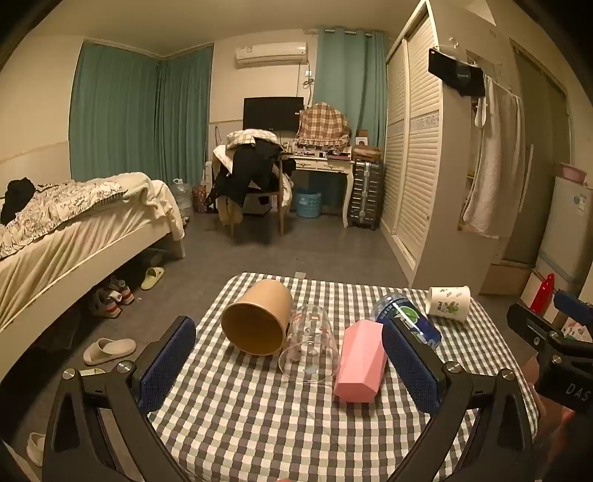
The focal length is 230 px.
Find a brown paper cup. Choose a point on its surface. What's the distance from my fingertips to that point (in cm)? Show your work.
Where the fingertips would meet: pixel (288, 312), depth ≈ 13.1 cm
Brown paper cup: pixel (254, 323), depth ≈ 33.6 cm
Ahead = object depth − fingertip depth = 33.6 − 13.1 = 20.5 cm
Right of the fingertips ≈ -5.2 cm
Down from the fingertips ≈ 7.3 cm
Straight-line distance = √(ahead² + right² + down²) = √(20.5² + (-5.2)² + 7.3²) = 22.4 cm
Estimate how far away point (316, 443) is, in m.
0.180
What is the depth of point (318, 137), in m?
2.277
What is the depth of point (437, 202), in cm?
106.6
